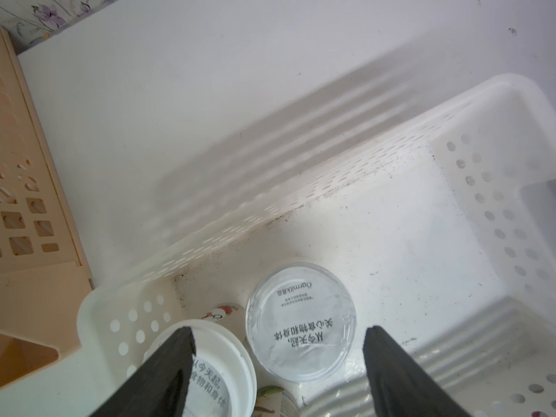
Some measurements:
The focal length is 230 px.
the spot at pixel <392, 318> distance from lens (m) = 0.20
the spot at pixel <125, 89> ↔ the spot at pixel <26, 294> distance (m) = 0.19
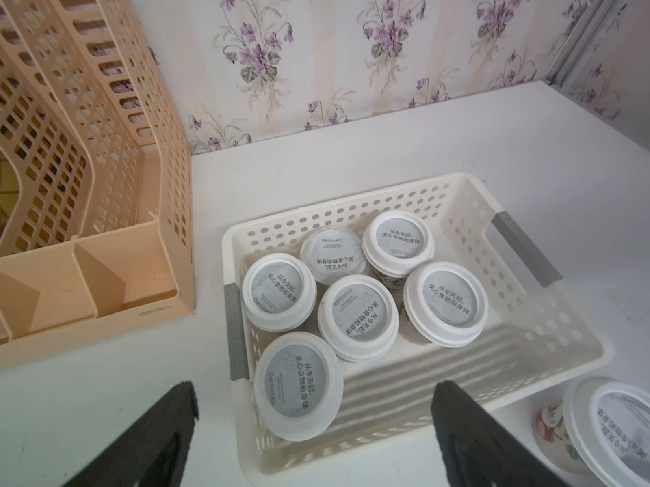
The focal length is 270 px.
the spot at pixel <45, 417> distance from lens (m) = 0.26
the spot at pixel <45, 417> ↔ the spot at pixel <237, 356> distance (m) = 0.23
